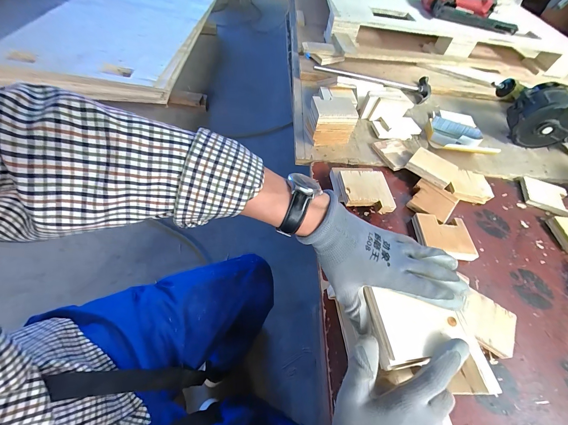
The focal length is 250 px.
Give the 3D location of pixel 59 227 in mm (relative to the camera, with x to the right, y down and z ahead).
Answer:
(-182, 13, 201)

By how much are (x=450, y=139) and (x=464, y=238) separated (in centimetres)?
29.6

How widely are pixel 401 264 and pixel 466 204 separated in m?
0.346

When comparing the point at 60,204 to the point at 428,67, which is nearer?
the point at 60,204

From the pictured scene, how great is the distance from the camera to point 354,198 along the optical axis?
44.9cm

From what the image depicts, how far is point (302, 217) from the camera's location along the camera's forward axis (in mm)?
264

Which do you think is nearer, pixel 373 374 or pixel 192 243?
pixel 373 374

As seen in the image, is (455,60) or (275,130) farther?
(275,130)

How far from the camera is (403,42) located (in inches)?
35.40

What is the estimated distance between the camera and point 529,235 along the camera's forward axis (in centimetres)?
49.1

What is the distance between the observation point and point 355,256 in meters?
0.277

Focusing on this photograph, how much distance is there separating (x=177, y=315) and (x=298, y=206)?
1.120 ft

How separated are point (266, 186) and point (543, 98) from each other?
75.9 cm

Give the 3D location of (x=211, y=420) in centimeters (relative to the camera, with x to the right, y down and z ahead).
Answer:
(-11.3, 32.4, 38.5)

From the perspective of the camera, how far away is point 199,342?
1.566 ft

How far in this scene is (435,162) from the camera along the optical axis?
54.0 centimetres

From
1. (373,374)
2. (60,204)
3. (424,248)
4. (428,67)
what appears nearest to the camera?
(60,204)

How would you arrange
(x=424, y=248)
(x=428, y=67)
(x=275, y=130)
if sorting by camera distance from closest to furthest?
(x=424, y=248)
(x=428, y=67)
(x=275, y=130)

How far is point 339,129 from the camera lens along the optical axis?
1.818ft

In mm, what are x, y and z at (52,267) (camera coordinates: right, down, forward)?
(-870, 207, 932)

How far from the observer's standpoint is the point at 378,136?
0.618 m

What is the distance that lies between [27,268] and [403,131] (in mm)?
1329

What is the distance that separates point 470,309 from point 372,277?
211 mm
